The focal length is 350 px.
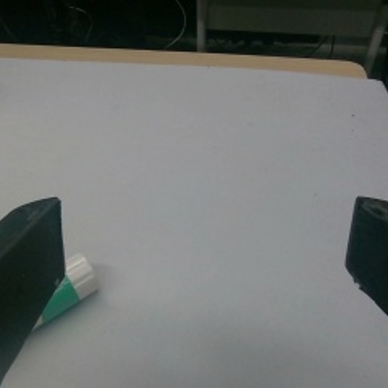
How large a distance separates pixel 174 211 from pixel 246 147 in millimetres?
97

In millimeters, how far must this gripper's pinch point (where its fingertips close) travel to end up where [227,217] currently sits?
147

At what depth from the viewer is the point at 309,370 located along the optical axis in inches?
7.19

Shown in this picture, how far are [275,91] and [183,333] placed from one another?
28.7cm

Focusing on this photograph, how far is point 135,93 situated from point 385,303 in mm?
358

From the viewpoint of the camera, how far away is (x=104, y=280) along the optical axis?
0.723 ft

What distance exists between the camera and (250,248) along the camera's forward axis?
23.8cm

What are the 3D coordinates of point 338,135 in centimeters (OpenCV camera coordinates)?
(13.1, -5.4, 32.8)

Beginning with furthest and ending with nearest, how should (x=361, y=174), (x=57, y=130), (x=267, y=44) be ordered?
(x=267, y=44) → (x=57, y=130) → (x=361, y=174)

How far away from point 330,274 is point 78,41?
78.63 inches

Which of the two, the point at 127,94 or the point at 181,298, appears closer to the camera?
the point at 181,298

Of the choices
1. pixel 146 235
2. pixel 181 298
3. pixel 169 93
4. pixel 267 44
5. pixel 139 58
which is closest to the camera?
pixel 181 298

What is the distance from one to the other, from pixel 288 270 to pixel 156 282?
0.274 ft

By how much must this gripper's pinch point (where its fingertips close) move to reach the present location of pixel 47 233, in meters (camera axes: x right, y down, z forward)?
(-0.036, 0.003, -0.033)

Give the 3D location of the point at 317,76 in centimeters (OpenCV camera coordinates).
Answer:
(14.1, -13.4, 41.1)

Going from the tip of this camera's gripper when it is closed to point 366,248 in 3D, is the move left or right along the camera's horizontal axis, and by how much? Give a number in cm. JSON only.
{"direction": "right", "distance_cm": 4.0}

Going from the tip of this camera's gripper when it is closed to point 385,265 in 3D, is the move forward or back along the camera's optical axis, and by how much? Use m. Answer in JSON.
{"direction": "back", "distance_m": 0.031}

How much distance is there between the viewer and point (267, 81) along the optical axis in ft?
1.332

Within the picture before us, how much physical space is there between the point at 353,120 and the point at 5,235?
34.4 cm

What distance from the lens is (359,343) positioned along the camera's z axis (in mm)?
193

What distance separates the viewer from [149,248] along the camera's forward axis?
0.781 feet

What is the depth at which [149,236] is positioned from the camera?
0.804ft

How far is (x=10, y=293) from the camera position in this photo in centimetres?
6.5

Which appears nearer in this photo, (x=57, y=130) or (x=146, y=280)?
(x=146, y=280)

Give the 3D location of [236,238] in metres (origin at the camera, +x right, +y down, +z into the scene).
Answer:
(0.029, 0.031, 0.244)

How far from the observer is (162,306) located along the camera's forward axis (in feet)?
0.682

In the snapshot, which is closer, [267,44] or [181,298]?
[181,298]
